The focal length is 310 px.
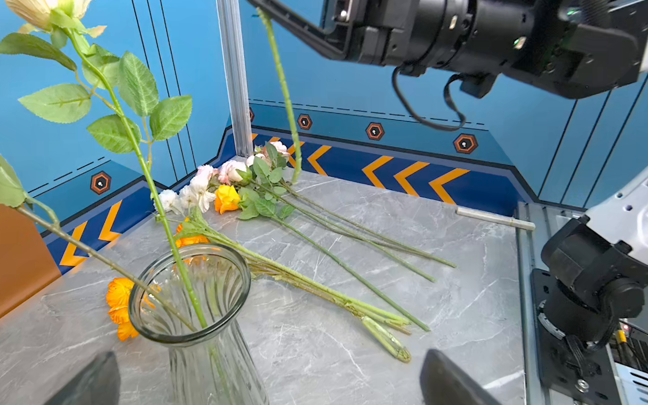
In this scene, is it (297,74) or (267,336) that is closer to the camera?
(267,336)

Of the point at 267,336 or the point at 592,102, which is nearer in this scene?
the point at 267,336

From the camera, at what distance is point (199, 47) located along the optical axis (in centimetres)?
74.0

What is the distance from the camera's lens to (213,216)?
677 mm

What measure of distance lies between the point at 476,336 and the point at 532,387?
0.071m

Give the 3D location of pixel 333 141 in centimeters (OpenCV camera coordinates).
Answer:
(1.8, -15.8, 86.4)

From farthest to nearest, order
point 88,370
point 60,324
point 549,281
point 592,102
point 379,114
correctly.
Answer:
point 379,114 > point 592,102 > point 549,281 > point 60,324 > point 88,370

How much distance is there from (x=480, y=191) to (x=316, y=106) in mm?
435

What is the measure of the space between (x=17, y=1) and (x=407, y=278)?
22.99 inches

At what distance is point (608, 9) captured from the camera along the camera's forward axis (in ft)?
0.767

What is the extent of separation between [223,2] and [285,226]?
575 mm

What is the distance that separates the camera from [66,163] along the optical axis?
1.660ft

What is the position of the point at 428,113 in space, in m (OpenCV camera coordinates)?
(0.225, -0.189, 0.741)

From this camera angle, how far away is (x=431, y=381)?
0.099 m

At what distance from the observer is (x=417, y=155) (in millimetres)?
794

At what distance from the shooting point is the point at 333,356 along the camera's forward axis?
437mm

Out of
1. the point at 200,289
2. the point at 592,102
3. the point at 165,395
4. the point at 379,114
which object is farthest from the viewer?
the point at 379,114

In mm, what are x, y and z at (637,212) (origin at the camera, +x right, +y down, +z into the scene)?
(319, 8, 388)

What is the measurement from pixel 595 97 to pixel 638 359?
0.394m

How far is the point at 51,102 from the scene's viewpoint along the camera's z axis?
23.0 centimetres

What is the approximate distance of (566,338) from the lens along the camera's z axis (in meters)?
0.472

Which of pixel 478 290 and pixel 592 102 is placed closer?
pixel 478 290

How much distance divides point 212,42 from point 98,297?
2.087 ft
